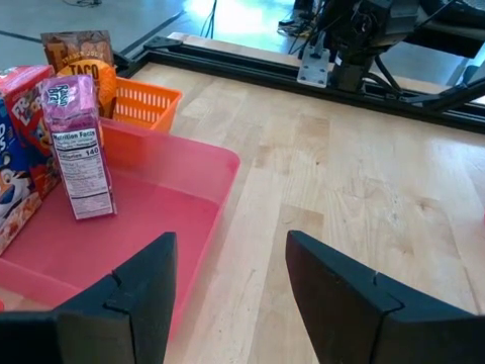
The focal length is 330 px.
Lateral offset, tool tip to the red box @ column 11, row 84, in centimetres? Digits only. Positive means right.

-17.1

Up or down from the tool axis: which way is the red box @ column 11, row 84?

up

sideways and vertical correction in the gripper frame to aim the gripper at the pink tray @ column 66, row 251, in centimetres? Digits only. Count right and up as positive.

-13.5, -10.6

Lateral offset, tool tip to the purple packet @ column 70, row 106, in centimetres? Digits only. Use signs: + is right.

-11.2

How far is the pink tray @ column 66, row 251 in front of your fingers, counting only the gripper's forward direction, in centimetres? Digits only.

16.7

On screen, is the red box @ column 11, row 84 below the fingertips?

no

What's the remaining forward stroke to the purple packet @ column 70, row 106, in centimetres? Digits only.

16.3

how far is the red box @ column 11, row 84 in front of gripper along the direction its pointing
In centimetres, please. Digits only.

19.1

